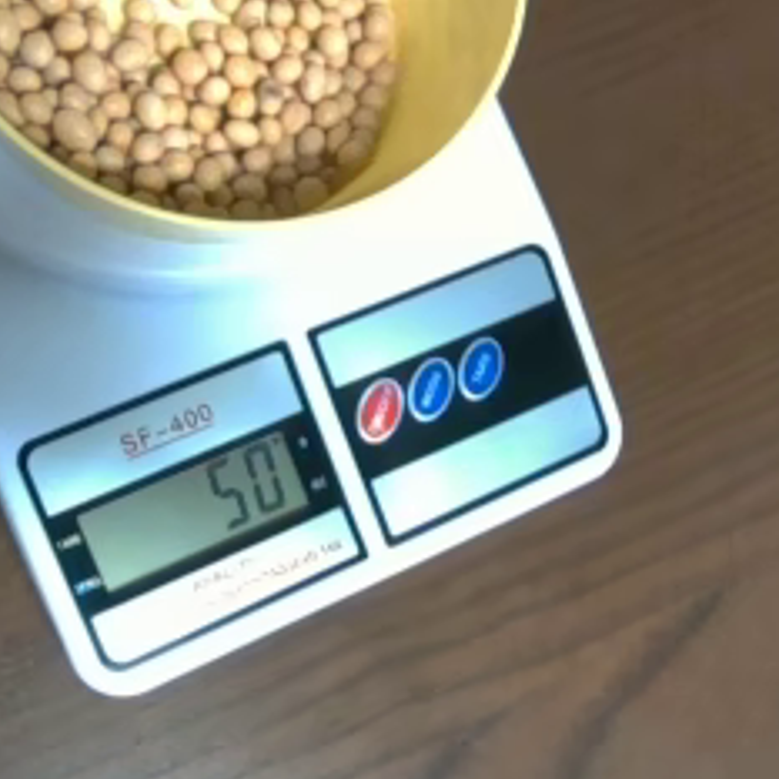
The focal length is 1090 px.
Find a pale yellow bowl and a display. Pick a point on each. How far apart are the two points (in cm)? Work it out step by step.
Pale yellow bowl: at (466, 41), depth ≈ 22.1 cm
Display: at (222, 496), depth ≈ 25.0 cm
Gap across the image ≈ 10.6 cm
Depth gap = 25.0 - 22.1 = 2.9 cm
Distance = sqrt(gap across the image^2 + depth gap^2) = sqrt(10.6^2 + 2.9^2) = 11.0 cm
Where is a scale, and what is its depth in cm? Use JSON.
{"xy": [272, 409], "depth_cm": 25.3}
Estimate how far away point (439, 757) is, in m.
0.275
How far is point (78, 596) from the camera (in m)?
0.241
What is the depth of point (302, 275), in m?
0.255
